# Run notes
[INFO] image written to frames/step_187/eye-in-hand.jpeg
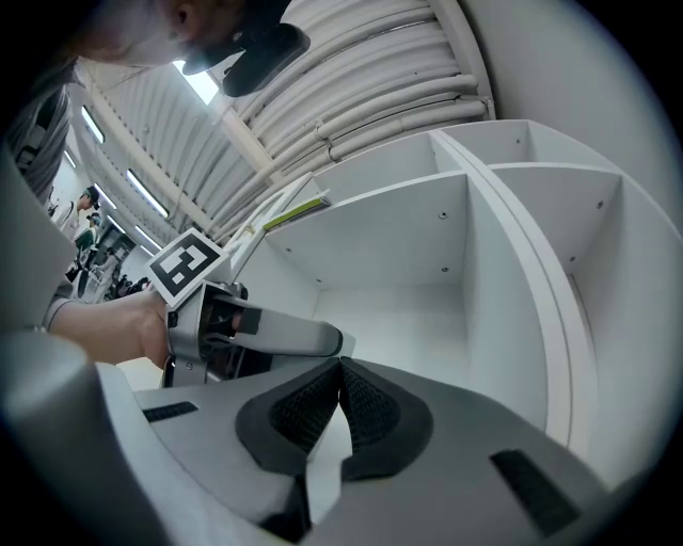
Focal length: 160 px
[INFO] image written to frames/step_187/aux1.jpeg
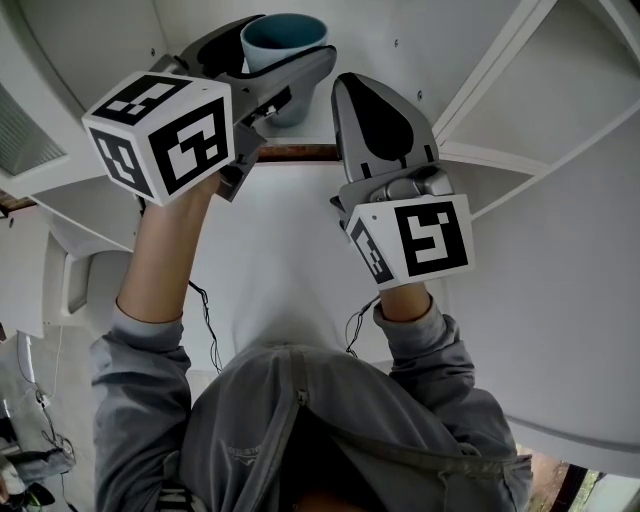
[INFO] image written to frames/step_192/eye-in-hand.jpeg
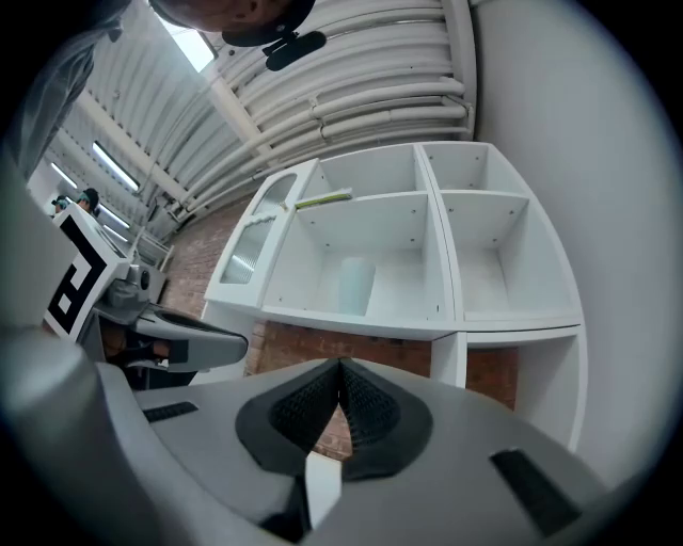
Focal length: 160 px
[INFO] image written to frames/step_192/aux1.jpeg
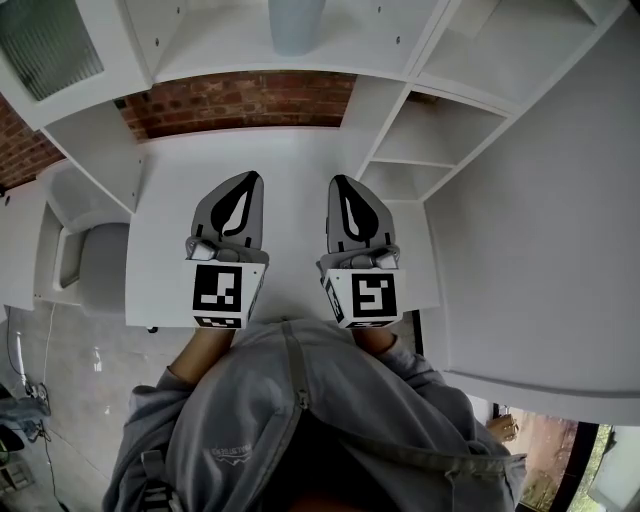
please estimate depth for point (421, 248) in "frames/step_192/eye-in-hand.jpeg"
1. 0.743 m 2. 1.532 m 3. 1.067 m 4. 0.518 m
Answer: 4. 0.518 m
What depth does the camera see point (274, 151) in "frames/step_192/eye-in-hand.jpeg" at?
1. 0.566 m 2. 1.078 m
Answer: 2. 1.078 m
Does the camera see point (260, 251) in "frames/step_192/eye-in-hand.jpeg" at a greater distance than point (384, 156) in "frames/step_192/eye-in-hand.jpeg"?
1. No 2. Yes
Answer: 1. No
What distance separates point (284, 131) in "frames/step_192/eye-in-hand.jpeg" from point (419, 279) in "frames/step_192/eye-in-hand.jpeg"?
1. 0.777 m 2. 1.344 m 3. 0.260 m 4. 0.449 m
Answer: 2. 1.344 m
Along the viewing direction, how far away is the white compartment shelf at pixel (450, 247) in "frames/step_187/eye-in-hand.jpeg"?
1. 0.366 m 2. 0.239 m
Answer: 2. 0.239 m
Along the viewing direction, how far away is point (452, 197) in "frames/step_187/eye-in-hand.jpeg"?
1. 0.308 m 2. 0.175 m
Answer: 2. 0.175 m
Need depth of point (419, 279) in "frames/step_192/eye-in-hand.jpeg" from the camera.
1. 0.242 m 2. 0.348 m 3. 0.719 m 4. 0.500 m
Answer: 4. 0.500 m
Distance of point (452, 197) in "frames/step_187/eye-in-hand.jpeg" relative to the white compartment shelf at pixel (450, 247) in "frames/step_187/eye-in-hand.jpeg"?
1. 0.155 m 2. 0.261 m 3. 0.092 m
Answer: 3. 0.092 m
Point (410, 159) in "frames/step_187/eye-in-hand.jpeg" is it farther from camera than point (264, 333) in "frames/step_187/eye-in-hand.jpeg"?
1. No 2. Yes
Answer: 2. Yes
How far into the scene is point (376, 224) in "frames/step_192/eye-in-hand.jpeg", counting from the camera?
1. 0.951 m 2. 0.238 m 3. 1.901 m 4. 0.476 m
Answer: 4. 0.476 m
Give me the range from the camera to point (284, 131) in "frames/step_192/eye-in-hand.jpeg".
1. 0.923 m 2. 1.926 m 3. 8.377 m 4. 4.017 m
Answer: 1. 0.923 m
